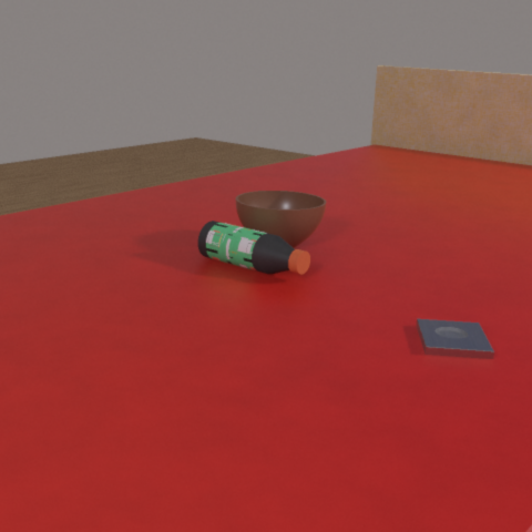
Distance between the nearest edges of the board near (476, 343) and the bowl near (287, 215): 277 mm
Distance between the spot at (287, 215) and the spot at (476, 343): 360 mm
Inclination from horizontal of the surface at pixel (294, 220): 79 degrees
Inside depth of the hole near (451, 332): 4 mm
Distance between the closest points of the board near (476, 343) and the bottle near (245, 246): 180 mm
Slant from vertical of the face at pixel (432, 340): 89 degrees
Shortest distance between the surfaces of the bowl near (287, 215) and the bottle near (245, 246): 30 mm
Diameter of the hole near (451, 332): 33 mm
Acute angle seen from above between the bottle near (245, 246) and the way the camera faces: 53 degrees
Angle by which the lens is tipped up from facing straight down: 73 degrees
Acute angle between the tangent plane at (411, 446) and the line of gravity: 90 degrees
